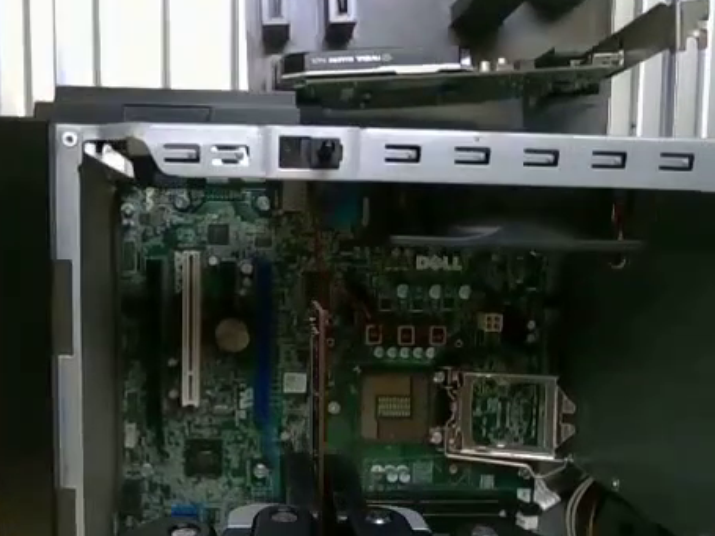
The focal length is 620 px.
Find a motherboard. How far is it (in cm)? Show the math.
Pixel: (283, 329)
Edge pixels: (122, 357), (549, 343)
Size in the image = sqrt((549 - 122)**2 + (357 - 343)**2) = 427 px
Actual size ~ 24.6 cm
Depth = focal length * actual size / size in the image = 620 * 24.6 / 427 = 35.7 cm
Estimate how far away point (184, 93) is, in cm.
22.6
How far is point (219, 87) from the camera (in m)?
0.356
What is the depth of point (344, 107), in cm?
31.9
